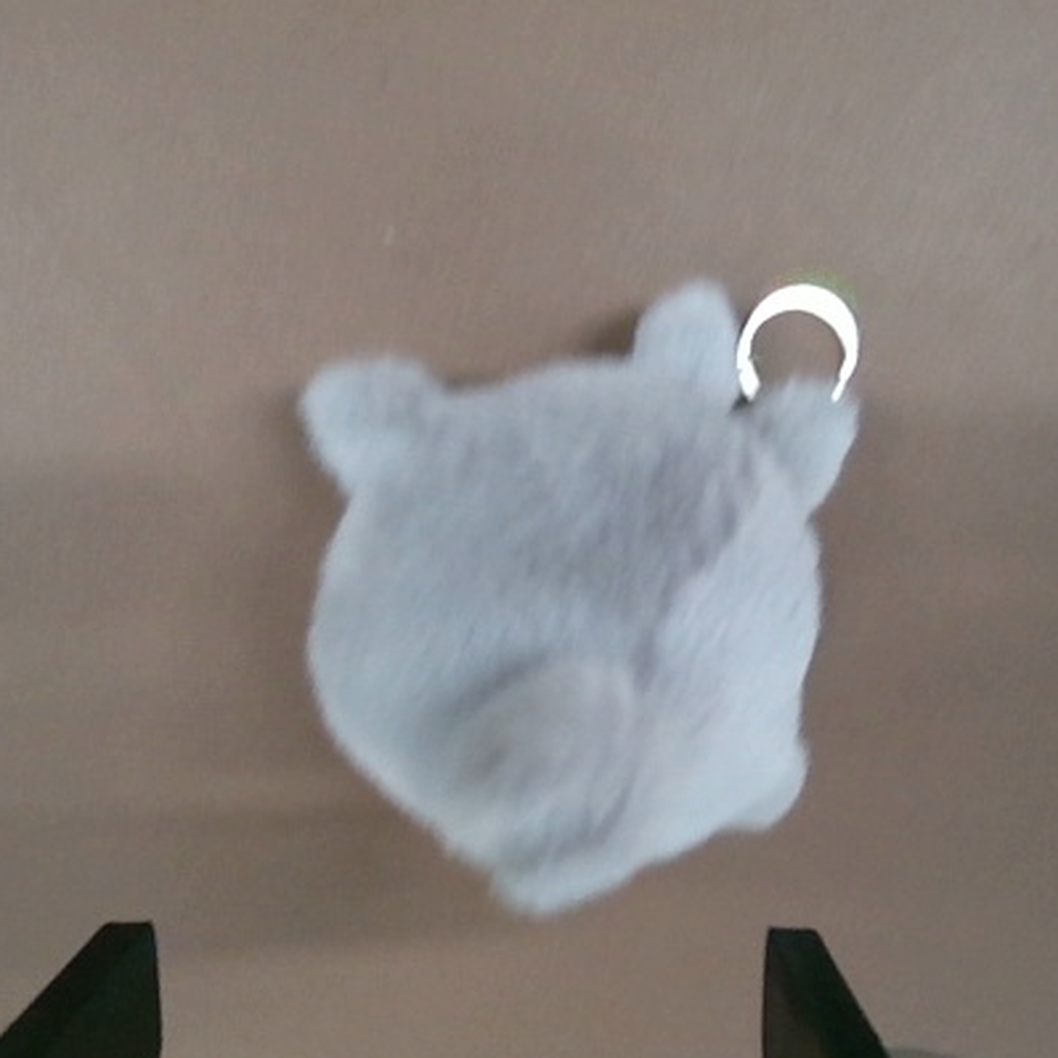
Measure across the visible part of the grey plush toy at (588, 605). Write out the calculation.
Physical span: about 8.6 cm
Opposite edges: (310, 668), (817, 554)
Apparent span = sqrt((817 - 310)^2 + (668 - 554)^2) = 520 px
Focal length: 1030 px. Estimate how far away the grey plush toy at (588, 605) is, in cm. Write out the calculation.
Distance from the camera = focal length * physical span / apparent span = 1030 * 8.6 / 520 = 17.0 cm
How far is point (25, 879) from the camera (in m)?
0.227
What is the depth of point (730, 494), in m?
0.157
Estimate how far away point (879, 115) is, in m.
0.201
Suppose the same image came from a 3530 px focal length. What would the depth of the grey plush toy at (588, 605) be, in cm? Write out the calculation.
Distance from the camera = focal length * physical span / apparent span = 3530 * 8.6 / 520 = 58.4 cm
